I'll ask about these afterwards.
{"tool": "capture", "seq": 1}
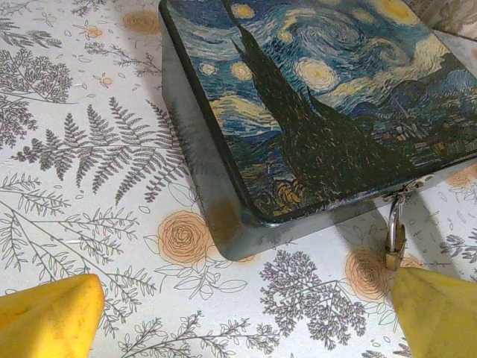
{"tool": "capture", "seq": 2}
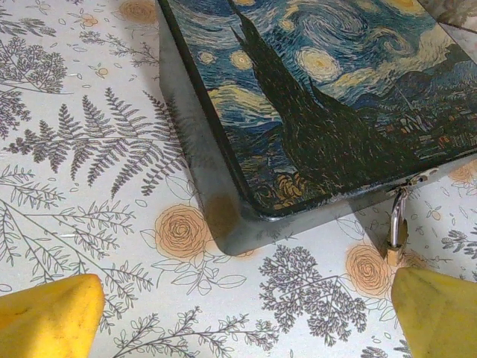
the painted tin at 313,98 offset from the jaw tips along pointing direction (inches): 4
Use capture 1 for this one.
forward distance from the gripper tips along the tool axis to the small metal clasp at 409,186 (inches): 4
